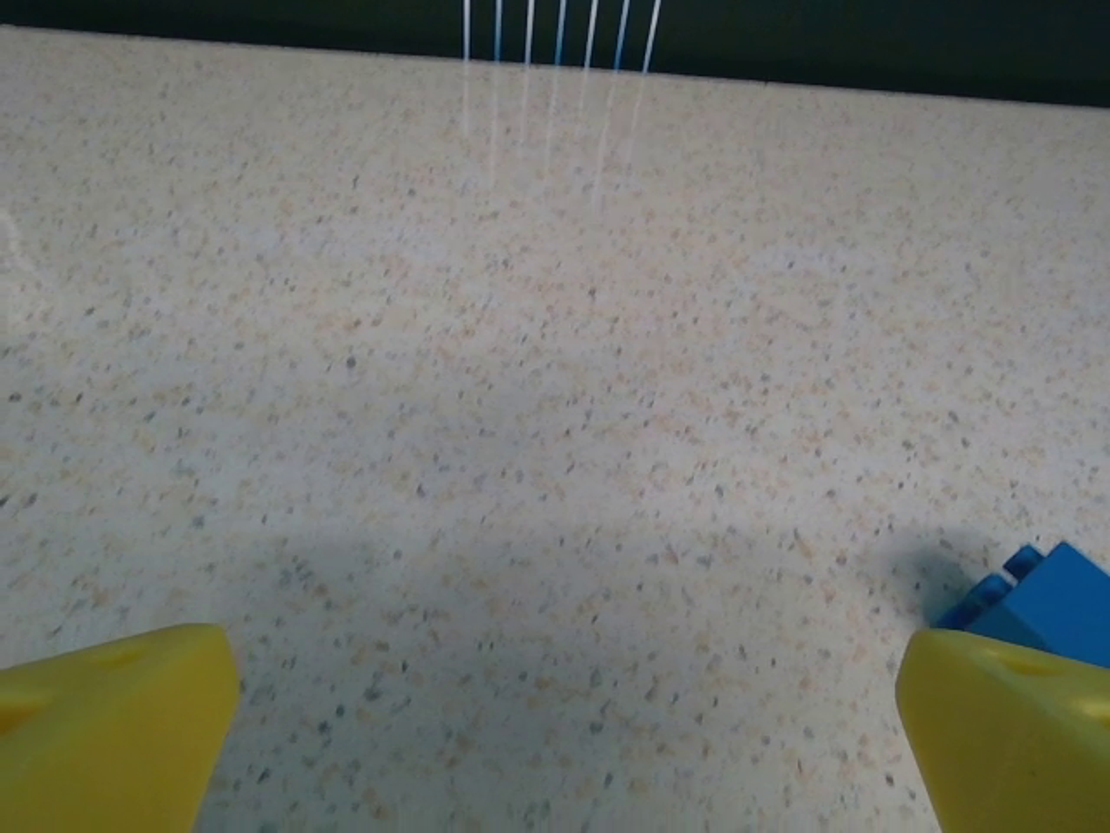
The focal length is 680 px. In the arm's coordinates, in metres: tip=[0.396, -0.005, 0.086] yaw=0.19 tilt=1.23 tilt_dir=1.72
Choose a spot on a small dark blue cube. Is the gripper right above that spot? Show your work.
Small dark blue cube: at (1041, 599)
Where the gripper would land: (524, 802)
Error right in the picture ≈ 0.120 m
Error up in the picture ≈ 0.040 m
Picture right, in the arm's axes = (cos(yaw), sin(yaw)) = (cos(0.19), sin(0.19)) = (0.982, 0.189)
Picture up, in the arm's axes = (-sin(yaw), cos(yaw)) = (-0.189, 0.982)
Move = error right × picture right + error up × picture up = 0.120 × (0.982, 0.189) + 0.040 × (-0.189, 0.982) = (0.110, 0.062) m
New position = tip + move = (0.396, -0.005) + (0.110, 0.062) = (0.506, 0.057) m
Length of the move = √(0.110² + 0.062²) = 0.126 m
Lined up (within 0.02 m)? 0.126 ≥ 0.02, so no
